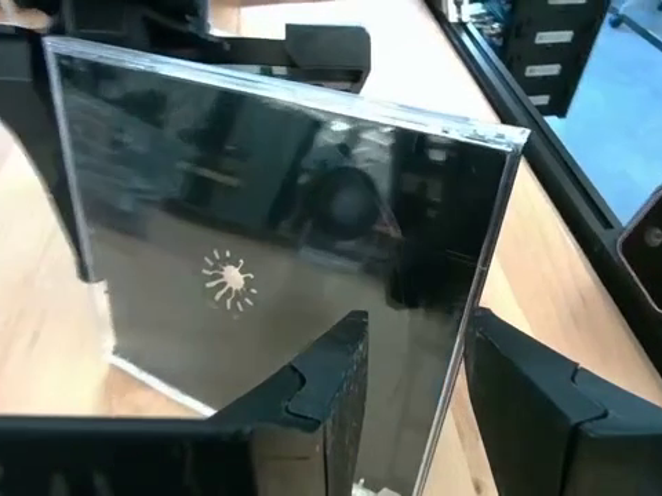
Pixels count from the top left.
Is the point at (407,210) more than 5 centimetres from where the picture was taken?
yes

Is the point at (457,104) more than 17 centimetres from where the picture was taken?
yes

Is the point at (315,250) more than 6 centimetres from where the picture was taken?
yes

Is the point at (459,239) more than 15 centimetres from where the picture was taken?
no

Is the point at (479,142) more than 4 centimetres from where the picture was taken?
yes

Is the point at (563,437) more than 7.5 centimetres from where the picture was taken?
no

